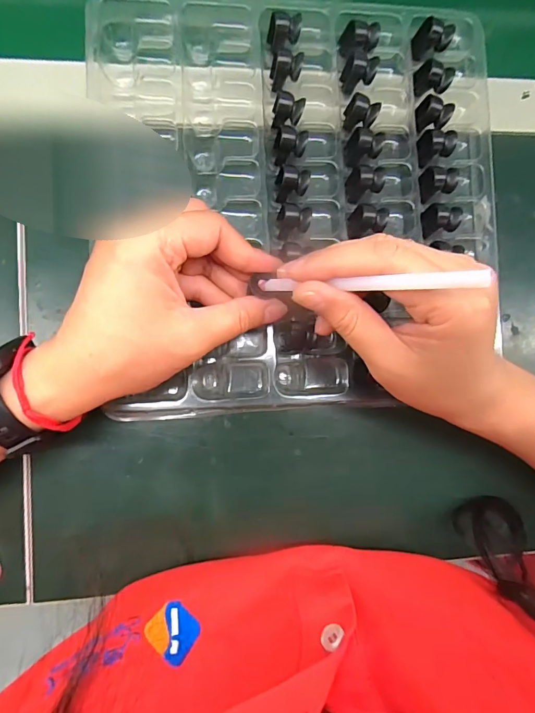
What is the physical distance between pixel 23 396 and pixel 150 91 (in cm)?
20.7

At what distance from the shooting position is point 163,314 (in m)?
0.19

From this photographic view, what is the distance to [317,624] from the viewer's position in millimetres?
205

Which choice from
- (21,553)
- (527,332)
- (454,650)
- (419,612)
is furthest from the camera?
(527,332)

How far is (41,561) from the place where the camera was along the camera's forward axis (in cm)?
25.7

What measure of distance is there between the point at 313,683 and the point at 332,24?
0.35 metres

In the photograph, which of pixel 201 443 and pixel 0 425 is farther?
pixel 201 443

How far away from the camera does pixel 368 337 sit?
0.20 m

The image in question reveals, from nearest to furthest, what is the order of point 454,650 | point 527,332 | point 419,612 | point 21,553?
point 454,650 → point 419,612 → point 21,553 → point 527,332

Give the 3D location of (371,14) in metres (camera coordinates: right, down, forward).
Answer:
(0.067, -0.220, 0.268)

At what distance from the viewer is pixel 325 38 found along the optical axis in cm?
26.9

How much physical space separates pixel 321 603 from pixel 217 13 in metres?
0.35

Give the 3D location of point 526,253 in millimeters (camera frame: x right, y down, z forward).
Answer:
(191, -76, 306)

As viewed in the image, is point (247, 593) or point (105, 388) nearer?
point (105, 388)

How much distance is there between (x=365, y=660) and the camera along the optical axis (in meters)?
0.19

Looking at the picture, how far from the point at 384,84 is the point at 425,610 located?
1.038 ft

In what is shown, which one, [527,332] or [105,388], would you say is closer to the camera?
[105,388]

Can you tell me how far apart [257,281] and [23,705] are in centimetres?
21.6

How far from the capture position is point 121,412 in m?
0.27

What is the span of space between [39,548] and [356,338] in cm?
23.0

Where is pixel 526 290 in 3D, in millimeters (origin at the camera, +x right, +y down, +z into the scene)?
(190, -49, 306)

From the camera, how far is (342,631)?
19.9 cm

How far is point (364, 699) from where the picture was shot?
17.7 centimetres
